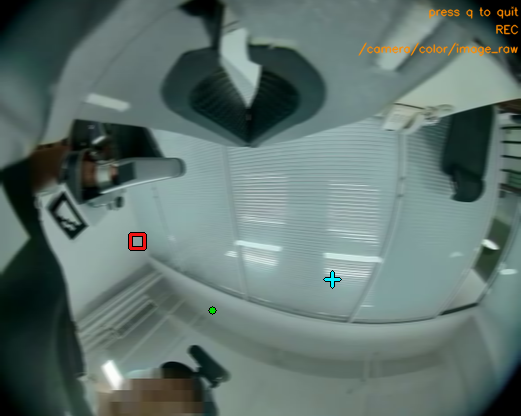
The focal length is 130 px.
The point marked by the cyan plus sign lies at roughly 0.90 metres from the camera.
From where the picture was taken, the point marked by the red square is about 1.95 metres away.
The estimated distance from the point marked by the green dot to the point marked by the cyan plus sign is 1.88 metres.
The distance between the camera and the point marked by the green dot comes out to 1.73 metres.
